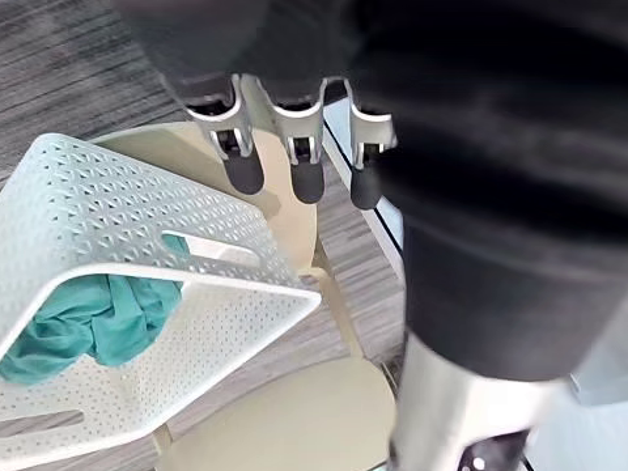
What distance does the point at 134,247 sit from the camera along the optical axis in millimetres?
293

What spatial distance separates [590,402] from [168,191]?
0.57 meters

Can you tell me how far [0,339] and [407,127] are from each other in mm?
324

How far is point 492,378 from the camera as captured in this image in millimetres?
79

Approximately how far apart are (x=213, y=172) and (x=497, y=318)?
0.37 metres

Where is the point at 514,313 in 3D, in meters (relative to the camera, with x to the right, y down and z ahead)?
(0.038, 0.015, 0.070)

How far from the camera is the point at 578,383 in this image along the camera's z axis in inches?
18.31

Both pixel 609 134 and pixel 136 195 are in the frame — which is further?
pixel 136 195

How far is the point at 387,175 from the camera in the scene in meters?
0.07

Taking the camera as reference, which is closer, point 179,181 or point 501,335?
point 501,335

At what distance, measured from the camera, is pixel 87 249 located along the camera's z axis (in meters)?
0.27

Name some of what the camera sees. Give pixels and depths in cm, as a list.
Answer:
- basket (118, 226): 29.6 cm

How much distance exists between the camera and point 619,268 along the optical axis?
2.26 inches

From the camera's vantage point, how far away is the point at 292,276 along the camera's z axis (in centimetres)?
40.6

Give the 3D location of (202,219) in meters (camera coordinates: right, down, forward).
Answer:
(-0.099, -0.014, 0.364)

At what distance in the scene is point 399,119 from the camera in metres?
0.07

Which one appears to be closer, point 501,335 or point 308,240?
point 501,335

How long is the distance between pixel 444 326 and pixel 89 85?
786 millimetres
